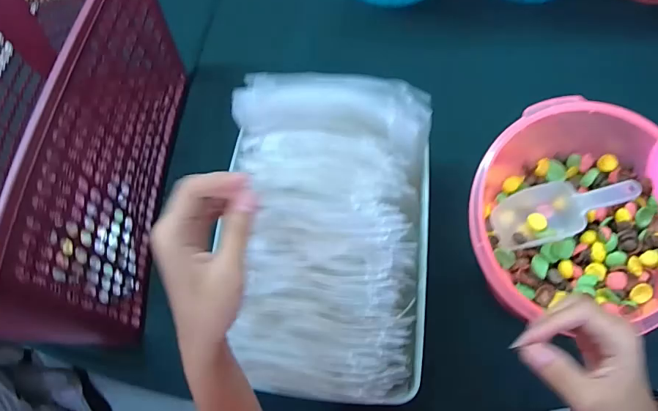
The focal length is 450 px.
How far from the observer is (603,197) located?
0.36m

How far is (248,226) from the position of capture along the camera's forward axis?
273 mm

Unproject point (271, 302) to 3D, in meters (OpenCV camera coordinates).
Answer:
(-0.060, 0.097, 0.443)

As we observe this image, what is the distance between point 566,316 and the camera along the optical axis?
0.23 metres

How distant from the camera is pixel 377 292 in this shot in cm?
42.3

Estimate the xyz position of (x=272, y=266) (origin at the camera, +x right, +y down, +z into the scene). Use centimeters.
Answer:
(-5.8, 6.2, 45.3)

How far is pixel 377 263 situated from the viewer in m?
0.43

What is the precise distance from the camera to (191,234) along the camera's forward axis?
0.862 feet

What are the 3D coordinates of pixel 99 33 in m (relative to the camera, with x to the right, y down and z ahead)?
(-0.267, -0.168, 0.429)

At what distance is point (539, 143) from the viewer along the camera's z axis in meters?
0.43

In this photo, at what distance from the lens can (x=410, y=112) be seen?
438mm

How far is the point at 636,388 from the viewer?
0.714 feet
